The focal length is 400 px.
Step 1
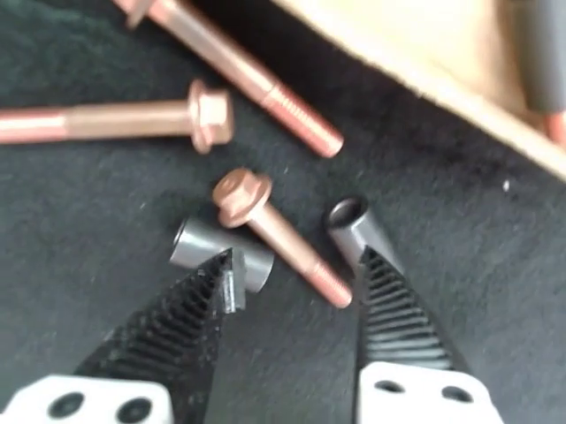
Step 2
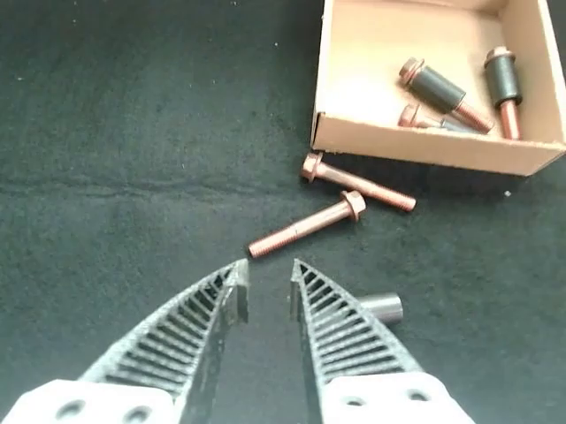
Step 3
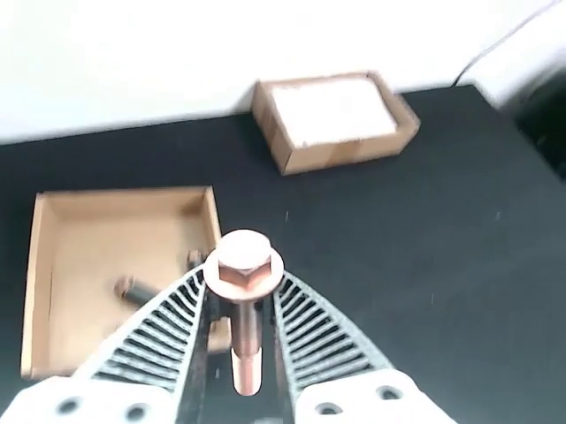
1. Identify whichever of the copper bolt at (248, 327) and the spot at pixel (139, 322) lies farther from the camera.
copper bolt at (248, 327)
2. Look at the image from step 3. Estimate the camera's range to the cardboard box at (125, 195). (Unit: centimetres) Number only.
42.2
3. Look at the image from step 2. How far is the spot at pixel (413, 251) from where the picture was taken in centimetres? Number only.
23.3
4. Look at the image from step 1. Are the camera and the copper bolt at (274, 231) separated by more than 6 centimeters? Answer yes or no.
yes
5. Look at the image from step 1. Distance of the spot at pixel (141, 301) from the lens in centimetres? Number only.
15.5
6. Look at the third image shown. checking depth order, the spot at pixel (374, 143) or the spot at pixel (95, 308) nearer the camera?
spot at pixel (95, 308)
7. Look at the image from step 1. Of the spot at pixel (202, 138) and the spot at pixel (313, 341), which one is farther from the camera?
spot at pixel (313, 341)
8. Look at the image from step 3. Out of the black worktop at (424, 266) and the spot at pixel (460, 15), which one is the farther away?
spot at pixel (460, 15)
